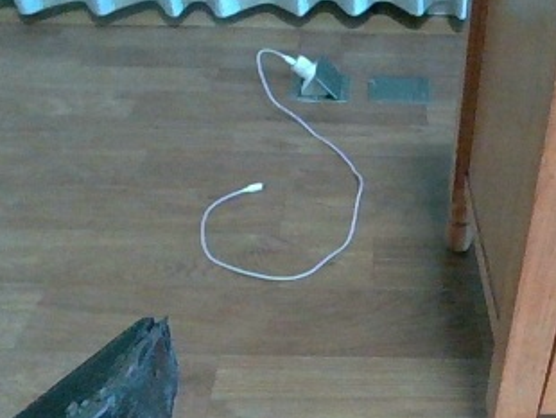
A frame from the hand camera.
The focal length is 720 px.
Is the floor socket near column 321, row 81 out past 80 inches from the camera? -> no
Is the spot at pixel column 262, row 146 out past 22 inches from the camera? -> yes
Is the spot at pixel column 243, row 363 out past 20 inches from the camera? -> yes
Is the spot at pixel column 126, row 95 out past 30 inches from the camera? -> yes
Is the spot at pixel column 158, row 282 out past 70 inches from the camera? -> no
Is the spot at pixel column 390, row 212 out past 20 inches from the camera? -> yes
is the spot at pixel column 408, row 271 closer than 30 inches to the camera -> no
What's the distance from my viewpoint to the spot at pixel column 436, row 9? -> 67.0 inches
